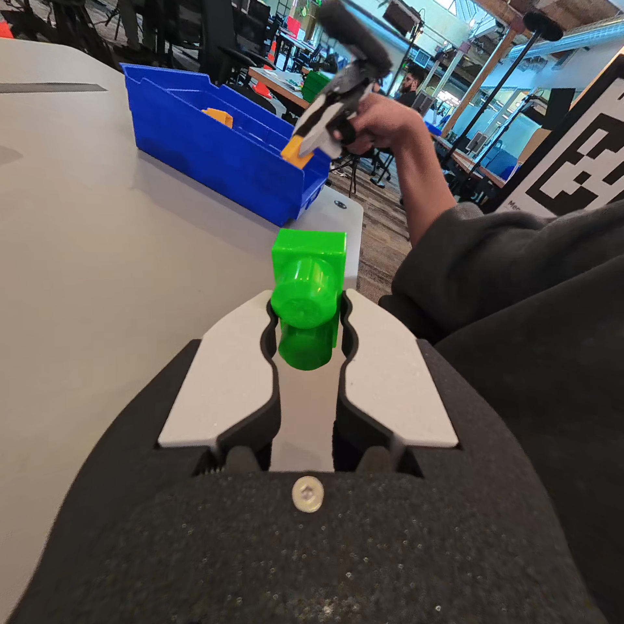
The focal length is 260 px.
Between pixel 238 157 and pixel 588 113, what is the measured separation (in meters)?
0.635

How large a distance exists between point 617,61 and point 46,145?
0.889m

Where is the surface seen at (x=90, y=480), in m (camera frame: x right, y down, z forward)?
(-0.046, 0.035, 0.054)

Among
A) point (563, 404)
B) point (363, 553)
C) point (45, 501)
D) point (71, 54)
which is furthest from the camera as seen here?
point (71, 54)

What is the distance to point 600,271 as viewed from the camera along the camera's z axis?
251 mm

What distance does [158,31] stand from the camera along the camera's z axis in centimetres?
258.8

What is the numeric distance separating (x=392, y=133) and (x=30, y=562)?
22.90 inches

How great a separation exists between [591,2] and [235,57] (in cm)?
576.9

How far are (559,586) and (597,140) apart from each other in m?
0.728

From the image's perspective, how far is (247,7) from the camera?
3121 millimetres

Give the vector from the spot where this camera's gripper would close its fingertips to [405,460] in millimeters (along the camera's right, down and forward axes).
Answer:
(23, 45, -80)

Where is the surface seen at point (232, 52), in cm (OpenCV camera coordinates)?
(-48.5, -158.0, 159.2)

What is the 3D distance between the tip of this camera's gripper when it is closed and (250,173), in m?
0.333

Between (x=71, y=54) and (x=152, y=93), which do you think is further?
(x=71, y=54)

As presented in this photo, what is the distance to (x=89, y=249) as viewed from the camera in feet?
0.860

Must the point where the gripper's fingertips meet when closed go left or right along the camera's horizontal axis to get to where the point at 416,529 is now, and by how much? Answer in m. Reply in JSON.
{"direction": "right", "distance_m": 0.019}

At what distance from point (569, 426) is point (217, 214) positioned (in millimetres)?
472

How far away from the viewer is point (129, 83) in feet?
1.171

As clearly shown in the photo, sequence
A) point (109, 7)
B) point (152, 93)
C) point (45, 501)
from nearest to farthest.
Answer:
1. point (45, 501)
2. point (152, 93)
3. point (109, 7)

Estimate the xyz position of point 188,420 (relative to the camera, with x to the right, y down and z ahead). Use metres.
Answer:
(-0.031, 0.027, 0.066)

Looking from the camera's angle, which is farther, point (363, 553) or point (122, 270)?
point (122, 270)

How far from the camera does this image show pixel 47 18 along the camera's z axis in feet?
7.884

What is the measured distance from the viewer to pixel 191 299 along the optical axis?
274mm

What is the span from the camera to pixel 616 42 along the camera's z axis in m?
3.545

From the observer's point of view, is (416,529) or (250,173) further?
(250,173)

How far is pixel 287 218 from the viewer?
0.429 meters

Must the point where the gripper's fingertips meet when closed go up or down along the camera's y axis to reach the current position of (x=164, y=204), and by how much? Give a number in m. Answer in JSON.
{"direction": "up", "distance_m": 0.138}
